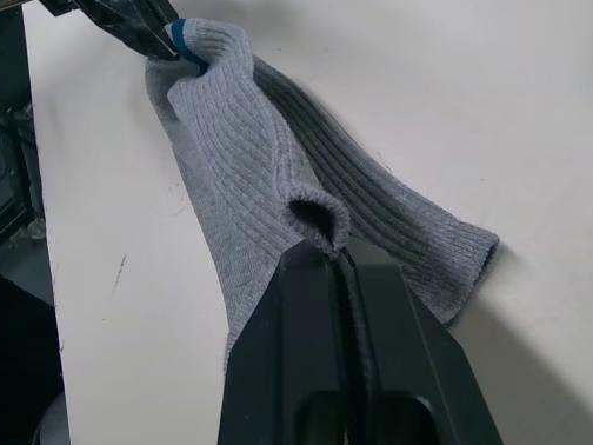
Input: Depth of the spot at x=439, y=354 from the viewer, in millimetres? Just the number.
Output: 65
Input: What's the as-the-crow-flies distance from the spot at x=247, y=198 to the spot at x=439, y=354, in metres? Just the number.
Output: 0.090
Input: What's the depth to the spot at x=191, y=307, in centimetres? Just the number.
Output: 19.4
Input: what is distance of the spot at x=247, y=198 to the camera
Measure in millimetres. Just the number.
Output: 144
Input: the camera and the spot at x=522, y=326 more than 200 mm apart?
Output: no
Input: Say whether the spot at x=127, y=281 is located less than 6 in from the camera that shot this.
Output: no
